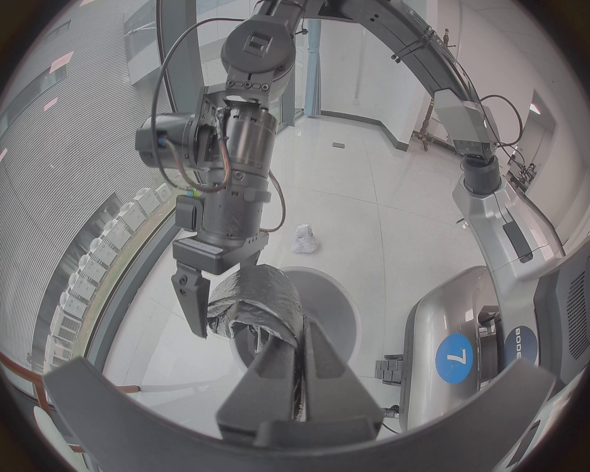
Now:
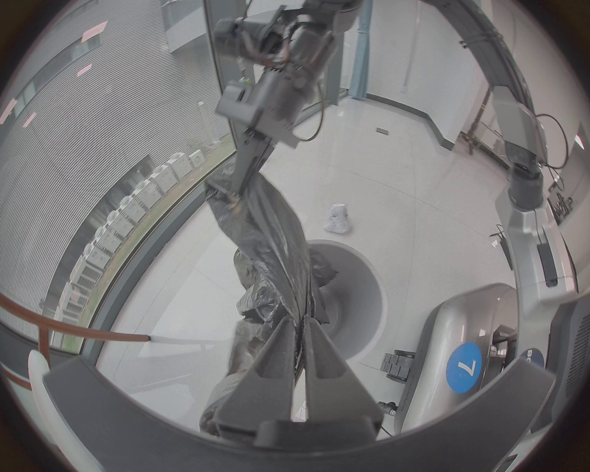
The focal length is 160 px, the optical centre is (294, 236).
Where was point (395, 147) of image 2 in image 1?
[352, 158]
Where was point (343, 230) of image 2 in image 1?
[311, 249]
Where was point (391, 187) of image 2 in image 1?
[353, 198]
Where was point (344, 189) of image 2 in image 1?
[308, 208]
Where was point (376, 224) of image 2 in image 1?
[344, 237]
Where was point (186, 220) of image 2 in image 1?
[156, 261]
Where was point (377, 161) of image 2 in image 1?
[337, 175]
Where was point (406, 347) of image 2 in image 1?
[394, 350]
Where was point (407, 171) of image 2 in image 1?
[367, 180]
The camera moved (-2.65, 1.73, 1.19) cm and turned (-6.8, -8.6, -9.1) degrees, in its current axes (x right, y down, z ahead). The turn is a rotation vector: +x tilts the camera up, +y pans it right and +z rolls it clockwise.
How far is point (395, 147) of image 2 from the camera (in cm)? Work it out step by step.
In image 1: (352, 158)
Lens distortion: too large to triangulate
Estimated depth ≈ 98.4 cm
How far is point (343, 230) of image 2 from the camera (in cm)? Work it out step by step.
In image 1: (311, 249)
Lens distortion: small
Corrected for the turn = (311, 249) rotated by (6.8, 8.6, 9.1) degrees = (335, 235)
Shift in x = 335 − 343 = -8 px, too small to triangulate
Estimated depth ≈ 56.6 cm
